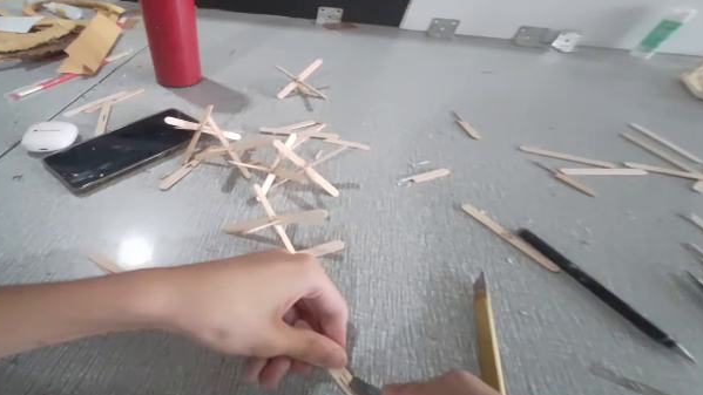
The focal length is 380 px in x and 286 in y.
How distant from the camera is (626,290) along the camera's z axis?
0.373 metres

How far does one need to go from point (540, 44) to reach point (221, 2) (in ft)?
2.063

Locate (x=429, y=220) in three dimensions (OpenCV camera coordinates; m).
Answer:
(0.065, 0.024, 0.382)

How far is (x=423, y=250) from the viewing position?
35.5cm

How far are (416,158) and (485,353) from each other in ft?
0.773

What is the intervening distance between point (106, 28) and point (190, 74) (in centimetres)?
23.3

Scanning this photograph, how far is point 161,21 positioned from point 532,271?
492 millimetres

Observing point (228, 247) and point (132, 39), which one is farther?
point (132, 39)

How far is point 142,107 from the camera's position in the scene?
1.349 ft

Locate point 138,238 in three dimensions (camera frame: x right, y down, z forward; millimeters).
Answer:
(-174, 48, 295)

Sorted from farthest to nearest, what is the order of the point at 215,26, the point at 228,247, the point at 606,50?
the point at 606,50 → the point at 215,26 → the point at 228,247

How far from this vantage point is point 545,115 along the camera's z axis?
1.848 feet

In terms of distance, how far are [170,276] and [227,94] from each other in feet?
1.191

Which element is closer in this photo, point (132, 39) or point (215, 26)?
point (132, 39)

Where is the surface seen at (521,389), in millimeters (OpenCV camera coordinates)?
(95, 150, 295)

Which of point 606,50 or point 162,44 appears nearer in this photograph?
point 162,44

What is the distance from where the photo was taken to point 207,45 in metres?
0.565

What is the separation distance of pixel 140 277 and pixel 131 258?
0.107 m

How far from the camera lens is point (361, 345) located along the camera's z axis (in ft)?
0.940

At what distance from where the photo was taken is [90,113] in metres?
0.388

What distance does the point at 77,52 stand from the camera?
440 mm

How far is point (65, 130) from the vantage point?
342 millimetres

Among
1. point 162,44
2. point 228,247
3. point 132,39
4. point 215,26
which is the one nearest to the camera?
point 228,247
